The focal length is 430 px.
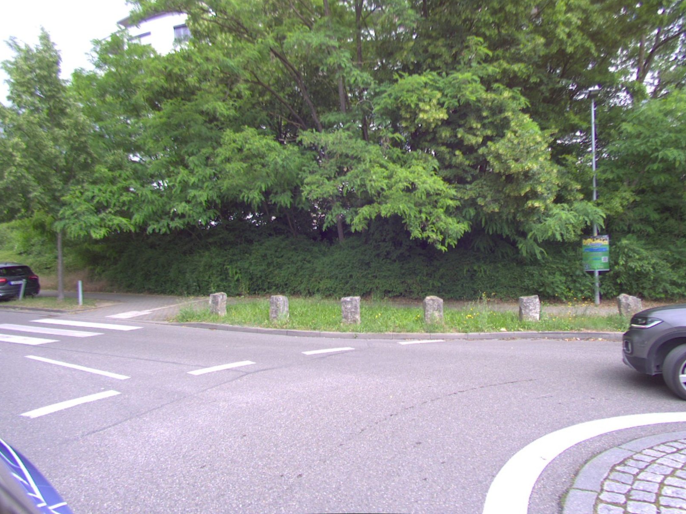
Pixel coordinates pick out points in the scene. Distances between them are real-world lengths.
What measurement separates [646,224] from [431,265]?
333 inches

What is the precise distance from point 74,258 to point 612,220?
21.4 metres

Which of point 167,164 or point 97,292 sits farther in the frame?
point 97,292

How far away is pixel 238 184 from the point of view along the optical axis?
1242 cm

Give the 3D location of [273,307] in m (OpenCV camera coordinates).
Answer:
(-1.92, 1.37, 12.03)

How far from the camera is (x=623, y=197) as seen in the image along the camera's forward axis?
11572 mm

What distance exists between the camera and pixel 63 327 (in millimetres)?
11231

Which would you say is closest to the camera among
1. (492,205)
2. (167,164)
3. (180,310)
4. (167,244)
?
(492,205)

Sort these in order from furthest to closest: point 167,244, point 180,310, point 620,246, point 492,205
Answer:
point 167,244 → point 180,310 → point 620,246 → point 492,205

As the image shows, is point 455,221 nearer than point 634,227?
Yes

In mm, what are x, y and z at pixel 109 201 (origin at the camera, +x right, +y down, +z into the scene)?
(-7597, -1744, 14323)

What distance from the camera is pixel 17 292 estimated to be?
15773 millimetres

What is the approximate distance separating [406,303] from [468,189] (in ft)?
13.5

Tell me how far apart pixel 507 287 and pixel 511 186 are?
371 centimetres

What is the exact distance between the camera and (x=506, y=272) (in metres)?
12.7

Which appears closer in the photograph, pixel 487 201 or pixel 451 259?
pixel 487 201

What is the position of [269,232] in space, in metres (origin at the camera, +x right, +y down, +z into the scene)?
(-2.83, -0.91, 16.73)

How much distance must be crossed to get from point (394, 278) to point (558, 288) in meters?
4.81

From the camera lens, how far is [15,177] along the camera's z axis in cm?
1303

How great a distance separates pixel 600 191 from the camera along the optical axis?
1236cm

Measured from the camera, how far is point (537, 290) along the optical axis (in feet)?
41.2

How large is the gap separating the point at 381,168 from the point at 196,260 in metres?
8.67

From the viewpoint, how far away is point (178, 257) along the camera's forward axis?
690 inches
